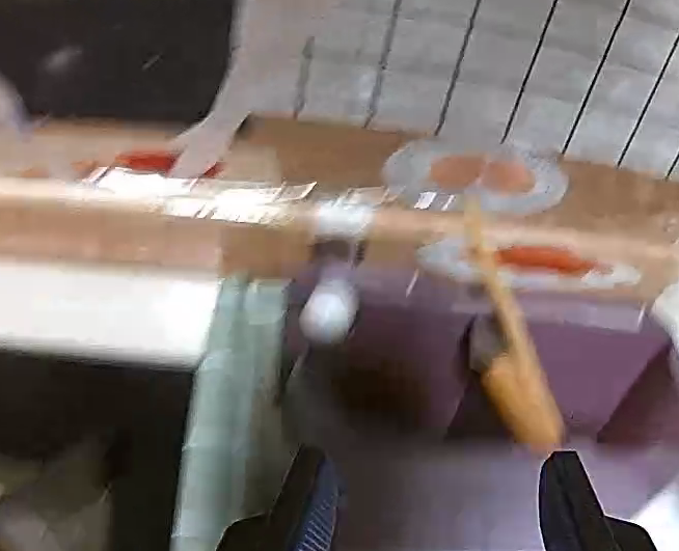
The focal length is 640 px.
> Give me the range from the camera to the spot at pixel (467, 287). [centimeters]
Close to 29.2 centimeters.
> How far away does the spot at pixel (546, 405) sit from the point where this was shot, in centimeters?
I'd estimate 24.2 centimeters.
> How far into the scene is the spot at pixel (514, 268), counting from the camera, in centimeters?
The spot at pixel (514, 268) sits about 41.8 centimeters away.
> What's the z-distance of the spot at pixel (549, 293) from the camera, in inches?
Looks like 16.9 inches.
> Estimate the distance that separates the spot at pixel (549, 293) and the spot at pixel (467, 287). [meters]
0.164 meters
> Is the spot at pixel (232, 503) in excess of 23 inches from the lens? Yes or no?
No.
